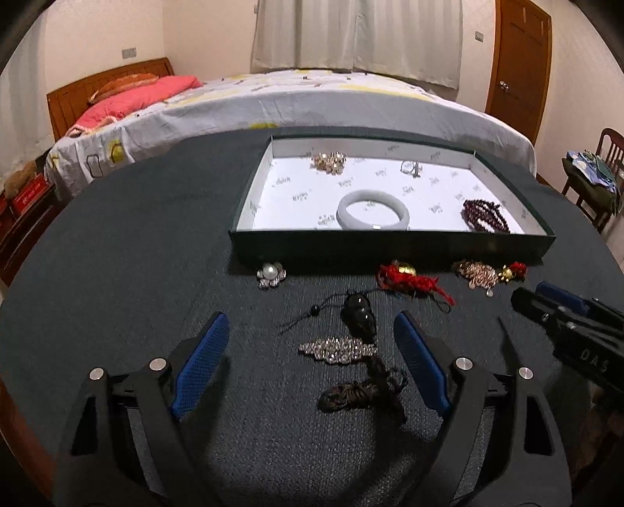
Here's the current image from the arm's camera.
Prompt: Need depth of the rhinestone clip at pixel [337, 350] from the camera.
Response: 132 mm

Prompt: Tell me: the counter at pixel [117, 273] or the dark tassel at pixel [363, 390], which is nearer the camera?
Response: the dark tassel

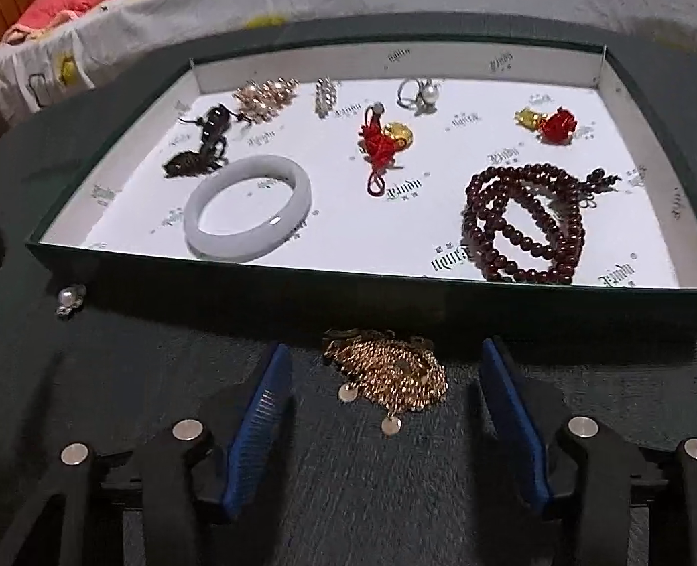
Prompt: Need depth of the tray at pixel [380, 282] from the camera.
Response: 125 mm

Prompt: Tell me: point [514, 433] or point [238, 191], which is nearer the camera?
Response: point [514, 433]

